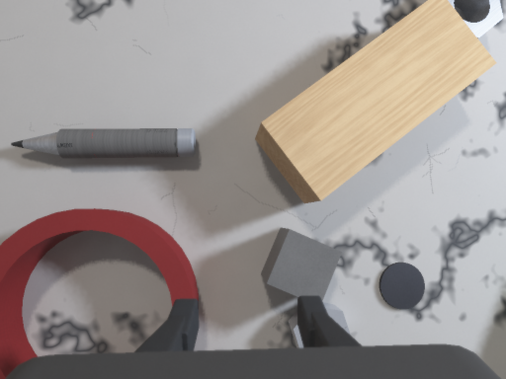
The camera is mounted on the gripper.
gripper-frame in-plane end effector move to the block at (373, 100) (cm; use signs: + is left and down) = (-5.8, -7.7)
estimated depth of the block at (299, 265) (cm) = 15.6
the block at (373, 100) offset from the gripper tips along pointing direction (cm) = 4.8
